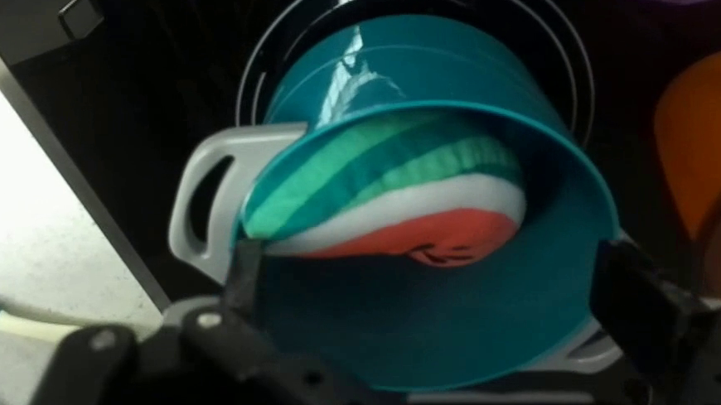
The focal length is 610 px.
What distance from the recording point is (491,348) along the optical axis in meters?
0.22

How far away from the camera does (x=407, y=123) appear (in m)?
0.16

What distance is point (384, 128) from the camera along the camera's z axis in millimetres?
159

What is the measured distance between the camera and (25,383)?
358mm

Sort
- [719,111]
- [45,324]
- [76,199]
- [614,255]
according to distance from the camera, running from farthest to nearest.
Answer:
[45,324] → [76,199] → [719,111] → [614,255]

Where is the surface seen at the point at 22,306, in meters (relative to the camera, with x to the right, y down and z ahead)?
(-0.182, 0.056, 0.315)

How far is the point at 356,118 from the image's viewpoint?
0.496 feet

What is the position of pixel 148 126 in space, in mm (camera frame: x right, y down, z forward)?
(-88, -32, 245)

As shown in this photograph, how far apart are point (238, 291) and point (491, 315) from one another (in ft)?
0.41

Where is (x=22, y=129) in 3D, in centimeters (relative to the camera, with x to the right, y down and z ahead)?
(-14.5, -3.1, 24.9)

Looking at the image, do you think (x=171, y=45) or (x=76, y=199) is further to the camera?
(x=76, y=199)

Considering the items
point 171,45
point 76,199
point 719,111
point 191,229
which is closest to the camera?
point 191,229

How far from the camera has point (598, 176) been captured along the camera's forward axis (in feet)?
0.54

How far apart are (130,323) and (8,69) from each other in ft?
0.50

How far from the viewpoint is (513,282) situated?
226 mm

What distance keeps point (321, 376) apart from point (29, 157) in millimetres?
221

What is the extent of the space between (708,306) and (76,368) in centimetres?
12.0

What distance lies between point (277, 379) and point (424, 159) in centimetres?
8.5

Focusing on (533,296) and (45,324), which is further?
(45,324)

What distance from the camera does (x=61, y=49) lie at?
0.22m

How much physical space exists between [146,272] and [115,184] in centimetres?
5.4

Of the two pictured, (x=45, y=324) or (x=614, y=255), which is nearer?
(x=614, y=255)

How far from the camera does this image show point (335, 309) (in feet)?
0.76
